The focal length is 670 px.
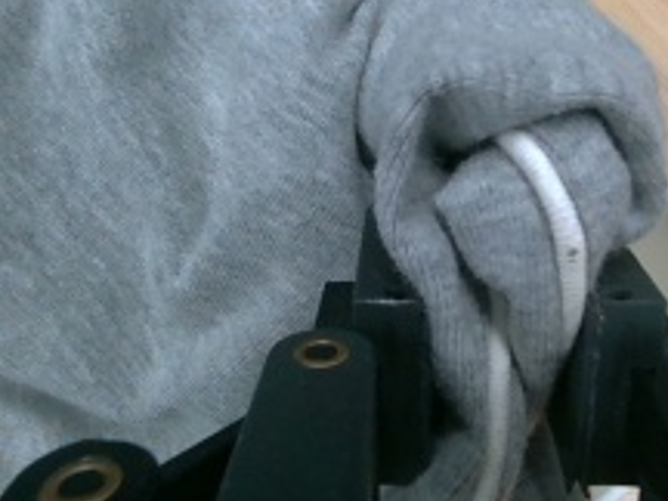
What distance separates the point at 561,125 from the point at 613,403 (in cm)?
3.3

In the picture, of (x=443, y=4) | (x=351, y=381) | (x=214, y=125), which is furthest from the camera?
(x=214, y=125)

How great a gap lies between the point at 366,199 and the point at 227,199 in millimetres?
23

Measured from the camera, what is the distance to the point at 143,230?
0.12m

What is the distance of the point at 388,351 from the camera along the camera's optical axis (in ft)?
0.26

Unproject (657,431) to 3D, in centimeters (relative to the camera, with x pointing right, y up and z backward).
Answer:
(3.4, -1.9, -6.9)

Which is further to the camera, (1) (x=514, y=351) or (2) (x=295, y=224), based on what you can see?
(2) (x=295, y=224)

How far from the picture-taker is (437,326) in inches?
3.18

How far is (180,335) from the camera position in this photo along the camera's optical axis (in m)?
0.12

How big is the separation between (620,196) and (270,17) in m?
0.06

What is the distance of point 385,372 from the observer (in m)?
0.08

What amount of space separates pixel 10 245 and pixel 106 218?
15mm

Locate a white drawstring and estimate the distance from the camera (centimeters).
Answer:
(545,205), 7.5 centimeters

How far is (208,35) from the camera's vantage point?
0.12 m

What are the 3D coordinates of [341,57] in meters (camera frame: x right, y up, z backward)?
(0.001, 0.030, -0.102)

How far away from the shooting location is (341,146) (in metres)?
0.11

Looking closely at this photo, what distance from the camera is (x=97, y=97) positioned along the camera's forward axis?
121 millimetres
